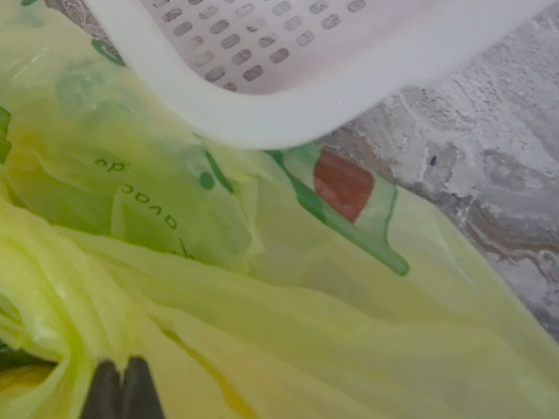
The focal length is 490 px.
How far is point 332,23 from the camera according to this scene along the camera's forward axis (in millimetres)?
257

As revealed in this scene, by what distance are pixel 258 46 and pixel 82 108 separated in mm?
137

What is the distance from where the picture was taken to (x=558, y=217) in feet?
0.864

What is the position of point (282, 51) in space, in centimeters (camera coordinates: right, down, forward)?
(0.2, -7.3, 24.5)

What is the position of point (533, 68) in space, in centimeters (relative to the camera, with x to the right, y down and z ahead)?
(11.5, -6.6, 27.6)

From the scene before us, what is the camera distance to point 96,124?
0.406 ft

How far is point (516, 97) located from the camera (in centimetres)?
27.1

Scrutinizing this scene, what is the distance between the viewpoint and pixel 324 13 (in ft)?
0.830

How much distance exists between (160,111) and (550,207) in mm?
198

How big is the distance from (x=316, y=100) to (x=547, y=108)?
0.177m

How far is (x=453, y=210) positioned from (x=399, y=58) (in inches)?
4.91

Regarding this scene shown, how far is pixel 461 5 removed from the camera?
0.148 meters

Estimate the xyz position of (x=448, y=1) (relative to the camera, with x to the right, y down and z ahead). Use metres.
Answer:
(0.045, -0.055, 0.151)

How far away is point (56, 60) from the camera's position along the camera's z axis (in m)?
0.120

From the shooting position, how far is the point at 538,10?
0.499 ft

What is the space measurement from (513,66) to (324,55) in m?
0.090

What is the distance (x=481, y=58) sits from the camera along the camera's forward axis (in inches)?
10.69
